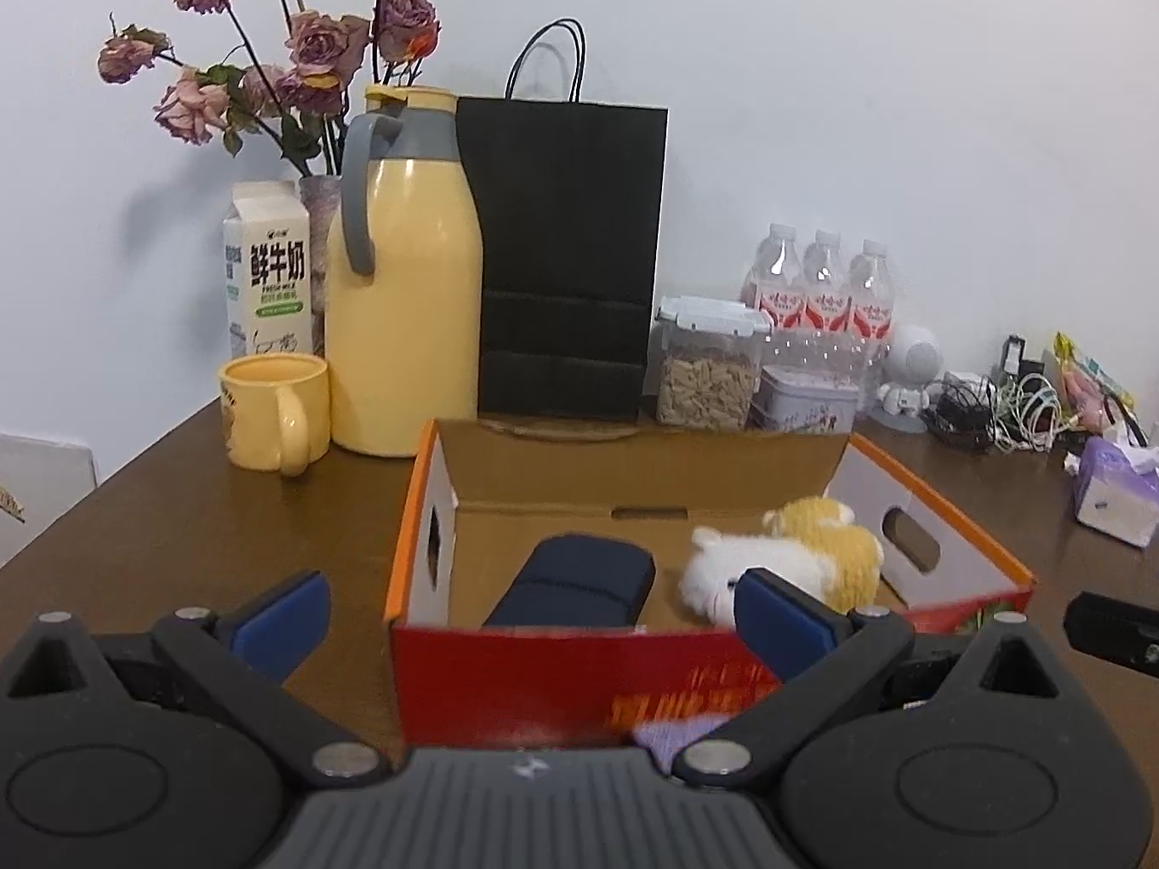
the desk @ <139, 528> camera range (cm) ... 38.7
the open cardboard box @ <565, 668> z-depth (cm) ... 23.0
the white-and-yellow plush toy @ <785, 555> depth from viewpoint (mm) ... 322
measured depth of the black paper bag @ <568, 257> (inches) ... 24.5
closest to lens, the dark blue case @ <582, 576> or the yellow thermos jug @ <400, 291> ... dark blue case
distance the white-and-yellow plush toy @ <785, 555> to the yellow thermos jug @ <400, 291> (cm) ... 34.4
